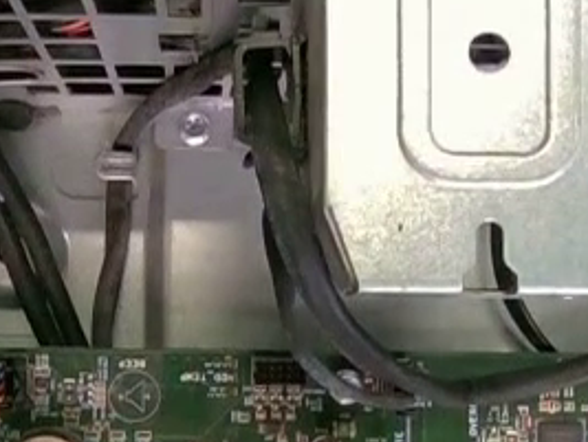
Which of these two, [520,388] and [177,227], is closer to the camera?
[520,388]

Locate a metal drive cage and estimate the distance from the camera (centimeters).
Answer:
(490, 64), 13.8 centimeters

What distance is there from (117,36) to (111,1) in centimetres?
1.8

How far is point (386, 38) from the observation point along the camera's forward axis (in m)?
0.135

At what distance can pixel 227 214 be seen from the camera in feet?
0.739

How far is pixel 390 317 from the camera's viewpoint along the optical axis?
225 mm

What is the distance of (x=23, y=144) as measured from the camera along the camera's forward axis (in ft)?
0.746

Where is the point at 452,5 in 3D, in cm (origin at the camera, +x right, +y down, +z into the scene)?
(2.3, -3.1, 13.7)

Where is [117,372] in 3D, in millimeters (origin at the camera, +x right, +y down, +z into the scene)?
(-42, 36, 203)

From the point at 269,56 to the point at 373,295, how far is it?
5.1 centimetres

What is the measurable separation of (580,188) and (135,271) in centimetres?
12.1

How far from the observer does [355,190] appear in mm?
131

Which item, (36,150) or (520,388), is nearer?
(520,388)

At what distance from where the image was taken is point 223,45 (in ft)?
0.598

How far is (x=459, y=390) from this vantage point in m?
0.194

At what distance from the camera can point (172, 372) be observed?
0.671ft

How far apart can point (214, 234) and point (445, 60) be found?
4.02 inches
